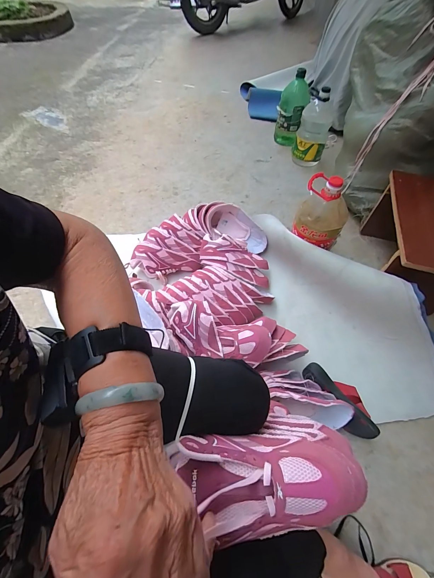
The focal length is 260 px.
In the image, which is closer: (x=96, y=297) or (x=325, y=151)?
(x=96, y=297)

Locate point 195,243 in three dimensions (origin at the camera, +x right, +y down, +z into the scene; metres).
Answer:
(-0.080, -0.171, 0.958)

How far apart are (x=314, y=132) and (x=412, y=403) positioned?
1231 millimetres

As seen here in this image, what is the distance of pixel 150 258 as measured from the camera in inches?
35.04

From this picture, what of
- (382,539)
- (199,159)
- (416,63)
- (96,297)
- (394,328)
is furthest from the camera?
(199,159)

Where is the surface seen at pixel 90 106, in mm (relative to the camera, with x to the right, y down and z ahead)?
(-869, -1252, 1750)

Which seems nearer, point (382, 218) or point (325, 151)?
point (382, 218)

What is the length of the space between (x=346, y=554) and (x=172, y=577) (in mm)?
618

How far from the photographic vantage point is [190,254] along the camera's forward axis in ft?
3.085

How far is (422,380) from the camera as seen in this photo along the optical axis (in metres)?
0.734

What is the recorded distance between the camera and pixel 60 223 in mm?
232

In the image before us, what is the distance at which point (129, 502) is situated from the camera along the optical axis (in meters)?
0.144

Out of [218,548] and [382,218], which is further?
[382,218]

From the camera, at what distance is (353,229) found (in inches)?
43.35

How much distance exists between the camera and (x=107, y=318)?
218 mm

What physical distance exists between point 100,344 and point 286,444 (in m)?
0.284

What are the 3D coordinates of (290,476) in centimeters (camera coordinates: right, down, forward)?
(8.6, 22.1, 30.0)

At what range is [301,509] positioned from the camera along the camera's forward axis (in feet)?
0.965

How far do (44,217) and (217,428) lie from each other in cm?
32.7

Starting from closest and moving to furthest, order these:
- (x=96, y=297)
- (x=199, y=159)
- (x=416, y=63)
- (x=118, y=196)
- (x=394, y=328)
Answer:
(x=96, y=297)
(x=394, y=328)
(x=416, y=63)
(x=118, y=196)
(x=199, y=159)

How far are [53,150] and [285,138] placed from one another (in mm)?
1337

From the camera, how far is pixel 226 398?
1.232ft

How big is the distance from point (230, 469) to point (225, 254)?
646 millimetres
